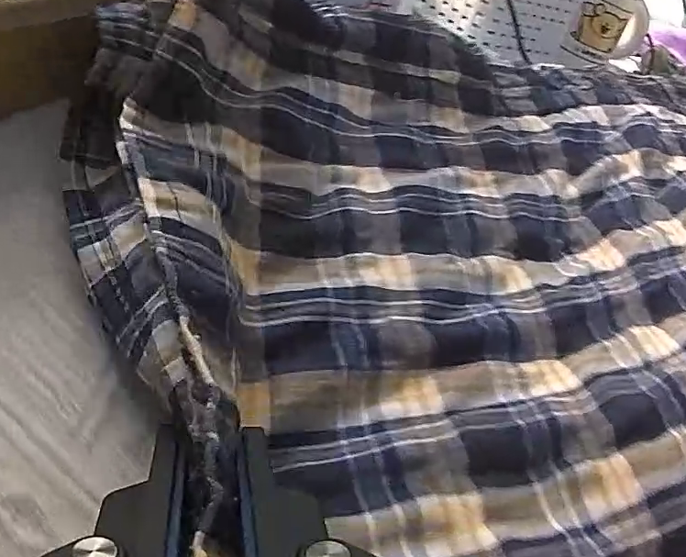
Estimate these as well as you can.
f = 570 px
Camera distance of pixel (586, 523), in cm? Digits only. 13.3
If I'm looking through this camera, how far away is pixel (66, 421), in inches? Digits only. 4.7
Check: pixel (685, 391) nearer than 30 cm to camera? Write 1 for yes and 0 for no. 1
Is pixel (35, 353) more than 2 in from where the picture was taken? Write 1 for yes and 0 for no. 1
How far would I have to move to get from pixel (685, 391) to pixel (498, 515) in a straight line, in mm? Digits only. 85
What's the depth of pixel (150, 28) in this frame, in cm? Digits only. 17.0
